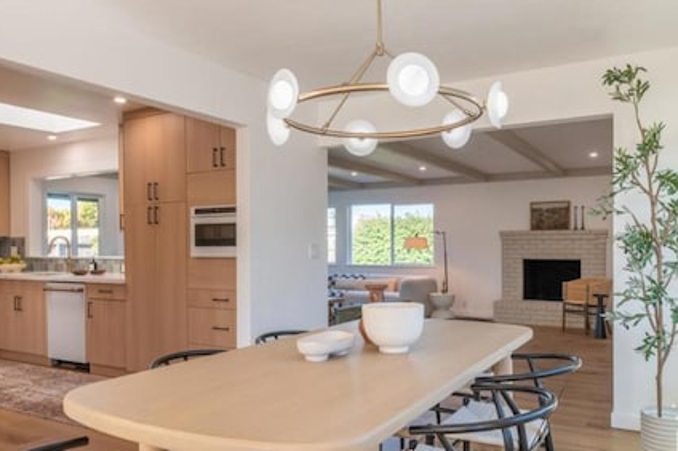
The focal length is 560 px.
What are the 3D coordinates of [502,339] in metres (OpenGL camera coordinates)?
(0.67, -0.47, -2.23)

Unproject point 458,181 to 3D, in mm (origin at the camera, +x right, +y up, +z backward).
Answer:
(2053, 748, -9482)

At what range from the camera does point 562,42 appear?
317cm

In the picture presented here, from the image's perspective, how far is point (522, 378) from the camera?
75.6 inches

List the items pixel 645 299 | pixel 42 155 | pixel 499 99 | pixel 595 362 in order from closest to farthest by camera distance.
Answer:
pixel 499 99 < pixel 645 299 < pixel 595 362 < pixel 42 155

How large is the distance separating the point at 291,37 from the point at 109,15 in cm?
92

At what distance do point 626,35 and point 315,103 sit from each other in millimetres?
2322

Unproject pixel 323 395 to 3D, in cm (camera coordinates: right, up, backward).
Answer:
(-4, -44, -142)

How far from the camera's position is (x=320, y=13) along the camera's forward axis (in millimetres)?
2853

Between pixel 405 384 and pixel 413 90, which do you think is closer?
pixel 405 384

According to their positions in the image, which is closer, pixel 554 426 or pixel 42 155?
pixel 554 426

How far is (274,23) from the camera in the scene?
9.84 ft

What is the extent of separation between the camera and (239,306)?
3.94m

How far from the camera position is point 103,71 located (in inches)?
116

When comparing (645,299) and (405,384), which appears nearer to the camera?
(405,384)

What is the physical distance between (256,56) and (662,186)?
249 centimetres

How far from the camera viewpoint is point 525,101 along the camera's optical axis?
146 inches

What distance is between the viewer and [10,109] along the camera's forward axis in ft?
17.9

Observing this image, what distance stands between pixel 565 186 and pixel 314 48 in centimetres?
643

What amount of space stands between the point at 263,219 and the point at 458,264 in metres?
6.07

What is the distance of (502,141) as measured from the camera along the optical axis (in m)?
5.81

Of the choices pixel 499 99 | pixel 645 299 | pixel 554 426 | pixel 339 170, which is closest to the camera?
pixel 499 99

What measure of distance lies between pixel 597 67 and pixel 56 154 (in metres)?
5.55
